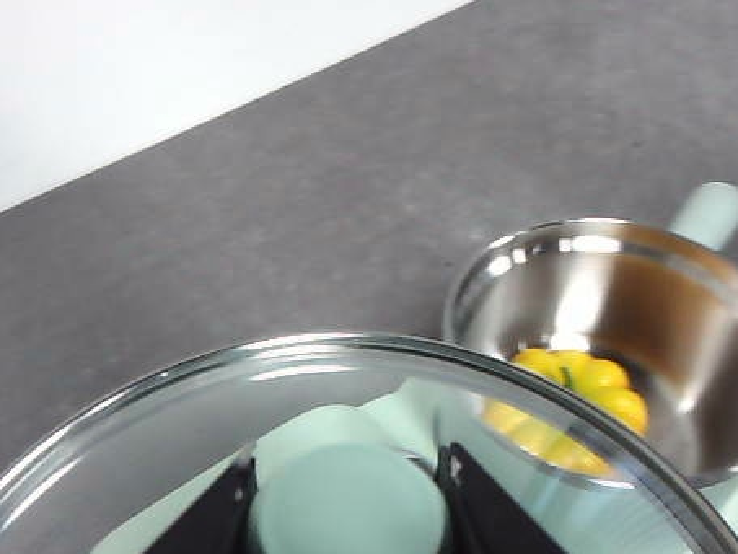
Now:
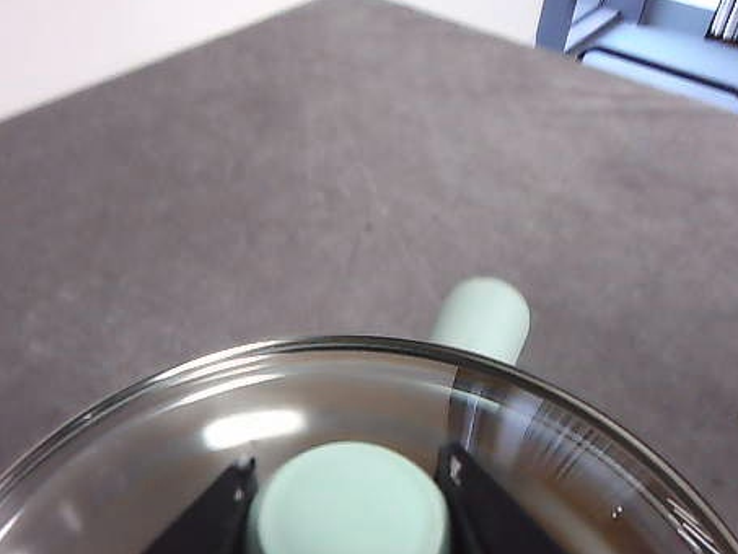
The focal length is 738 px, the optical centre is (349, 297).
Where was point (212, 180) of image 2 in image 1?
[521, 99]
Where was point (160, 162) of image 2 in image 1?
[483, 83]
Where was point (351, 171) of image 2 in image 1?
[628, 98]
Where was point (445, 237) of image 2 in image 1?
[699, 155]
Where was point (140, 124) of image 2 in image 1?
[469, 52]
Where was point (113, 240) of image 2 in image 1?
[452, 139]
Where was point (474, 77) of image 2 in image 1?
out of view
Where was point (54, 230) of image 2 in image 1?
[414, 130]
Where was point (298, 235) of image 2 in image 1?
[583, 145]
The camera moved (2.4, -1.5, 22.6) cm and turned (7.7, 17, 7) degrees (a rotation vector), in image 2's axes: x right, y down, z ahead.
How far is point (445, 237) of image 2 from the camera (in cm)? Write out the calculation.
Match in image 1: (699, 155)
Lens distortion: small
Corrected for the turn = (699, 155) rotated by (-7.7, -17, -7) degrees = (442, 239)
Shift in x = 442 - 445 = -3 px, too small to triangulate
Depth by eye: about 49.3 cm
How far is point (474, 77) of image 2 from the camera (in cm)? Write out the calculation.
Match in image 1: out of view, so can't triangulate
Depth by eye: about 68.2 cm
